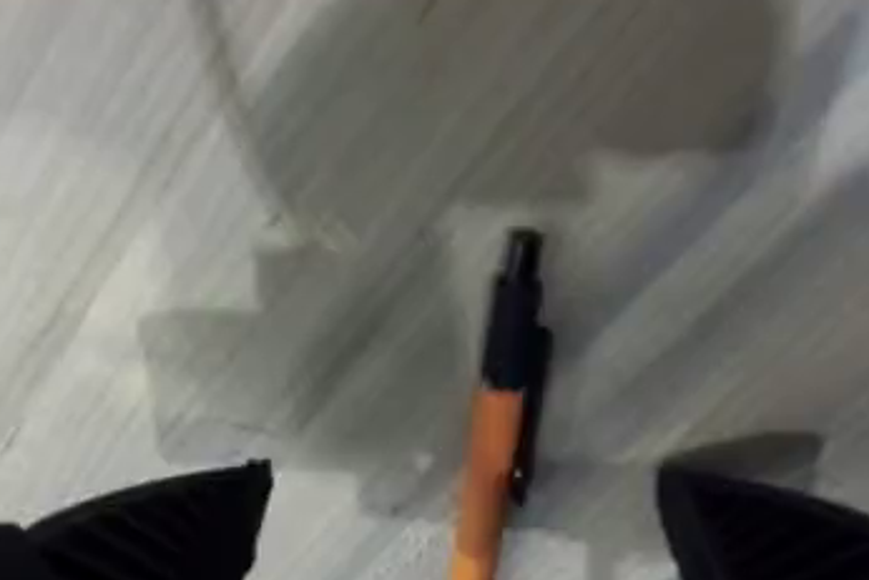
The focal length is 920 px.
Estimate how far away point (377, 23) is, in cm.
17.0
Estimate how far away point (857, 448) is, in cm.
20.1
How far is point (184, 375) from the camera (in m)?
0.211
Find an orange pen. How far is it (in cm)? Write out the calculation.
Location: (501, 453)
Edges: (463, 480), (525, 490)
Apparent size = sqrt((525 - 463)**2 + (490 - 480)**2) = 63 px
Actual size ~ 1.4 cm
Depth = focal length * actual size / apparent size = 920 * 1.4 / 63 = 20.4 cm
